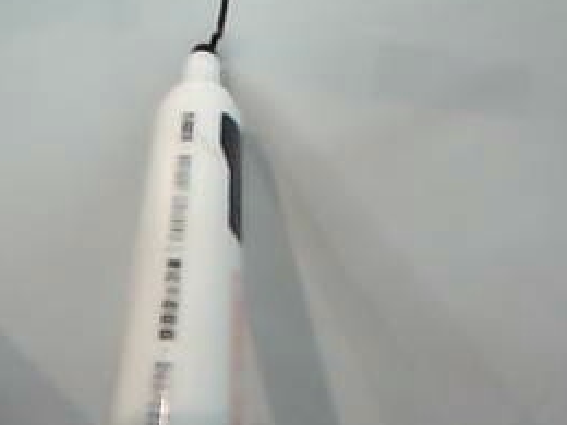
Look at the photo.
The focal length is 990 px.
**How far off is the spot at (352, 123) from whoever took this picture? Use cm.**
17.3 cm

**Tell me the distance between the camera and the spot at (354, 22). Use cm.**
16.3 cm

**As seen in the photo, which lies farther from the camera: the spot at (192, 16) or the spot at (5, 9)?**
the spot at (5, 9)

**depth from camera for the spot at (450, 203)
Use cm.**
16.3 cm

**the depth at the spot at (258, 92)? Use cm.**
18.7 cm

